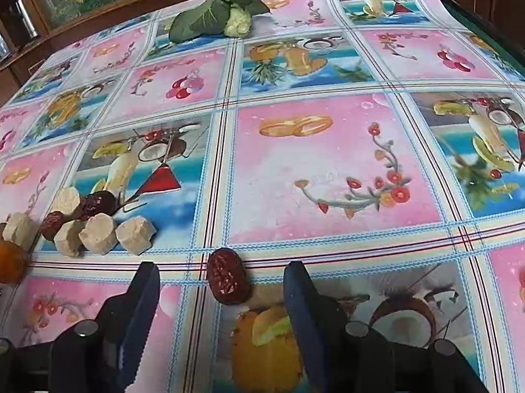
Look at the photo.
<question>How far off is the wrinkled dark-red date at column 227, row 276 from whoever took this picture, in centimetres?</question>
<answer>~13.8 cm</answer>
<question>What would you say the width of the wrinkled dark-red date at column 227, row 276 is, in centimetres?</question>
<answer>~2.0 cm</answer>
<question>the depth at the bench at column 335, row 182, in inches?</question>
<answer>~6.9 in</answer>
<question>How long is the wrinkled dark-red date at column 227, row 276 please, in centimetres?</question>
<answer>~2.9 cm</answer>
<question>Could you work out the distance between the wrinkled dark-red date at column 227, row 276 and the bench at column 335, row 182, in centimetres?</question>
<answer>~8.7 cm</answer>
